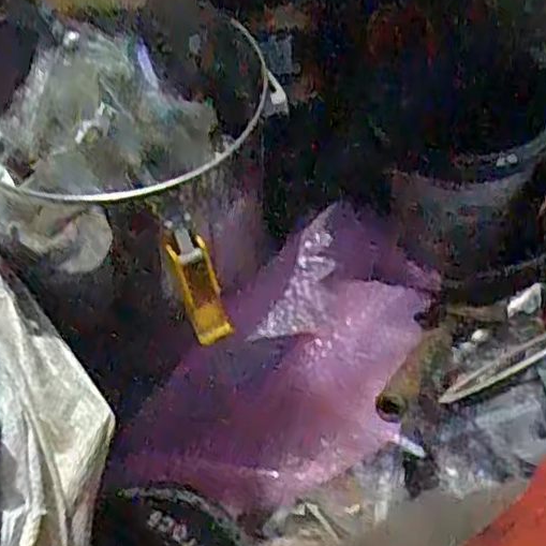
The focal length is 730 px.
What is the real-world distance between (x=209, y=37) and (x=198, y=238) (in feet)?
0.808

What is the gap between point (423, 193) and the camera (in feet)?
2.709

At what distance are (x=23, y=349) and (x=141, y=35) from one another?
1.089 ft

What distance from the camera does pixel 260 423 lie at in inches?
30.72

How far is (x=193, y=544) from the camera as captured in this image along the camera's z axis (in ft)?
2.383

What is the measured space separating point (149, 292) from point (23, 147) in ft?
0.571

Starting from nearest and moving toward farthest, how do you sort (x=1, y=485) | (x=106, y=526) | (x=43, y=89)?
(x=1, y=485)
(x=43, y=89)
(x=106, y=526)

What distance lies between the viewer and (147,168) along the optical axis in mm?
685

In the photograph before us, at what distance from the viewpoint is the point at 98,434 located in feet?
2.004

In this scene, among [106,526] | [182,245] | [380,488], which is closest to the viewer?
[182,245]

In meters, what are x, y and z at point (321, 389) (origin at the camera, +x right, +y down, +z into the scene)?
(0.053, 0.129, 0.804)

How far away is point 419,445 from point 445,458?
3.3 centimetres

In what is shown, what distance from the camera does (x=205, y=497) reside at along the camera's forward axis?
0.763 m

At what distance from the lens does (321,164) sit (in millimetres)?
803

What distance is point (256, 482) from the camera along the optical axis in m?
0.785

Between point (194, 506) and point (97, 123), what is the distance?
394mm

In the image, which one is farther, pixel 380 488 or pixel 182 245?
pixel 380 488

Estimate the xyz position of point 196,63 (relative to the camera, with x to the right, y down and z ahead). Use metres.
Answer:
(-0.080, -0.219, 0.762)

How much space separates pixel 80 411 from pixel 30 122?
265mm

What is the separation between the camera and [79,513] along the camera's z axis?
0.595 metres

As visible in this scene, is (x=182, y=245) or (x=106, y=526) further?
(x=106, y=526)

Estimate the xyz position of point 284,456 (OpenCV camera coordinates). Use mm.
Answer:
(13, 199, 789)

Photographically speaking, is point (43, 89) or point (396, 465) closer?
point (43, 89)
